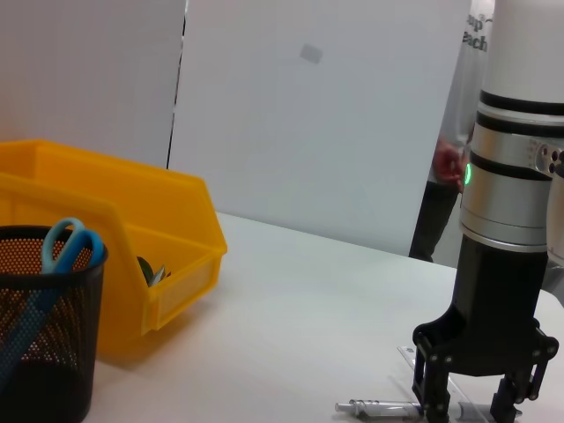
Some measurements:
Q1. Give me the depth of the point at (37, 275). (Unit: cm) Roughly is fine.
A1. Approx. 27 centimeters

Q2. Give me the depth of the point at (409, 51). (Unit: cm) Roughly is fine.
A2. Approx. 75 centimeters

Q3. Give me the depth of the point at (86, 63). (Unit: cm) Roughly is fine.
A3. Approx. 60 centimeters

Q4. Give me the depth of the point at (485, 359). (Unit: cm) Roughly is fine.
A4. Approx. 34 centimeters

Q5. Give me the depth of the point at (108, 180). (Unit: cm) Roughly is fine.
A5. Approx. 51 centimeters

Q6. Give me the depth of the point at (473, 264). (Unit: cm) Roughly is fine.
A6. Approx. 33 centimeters

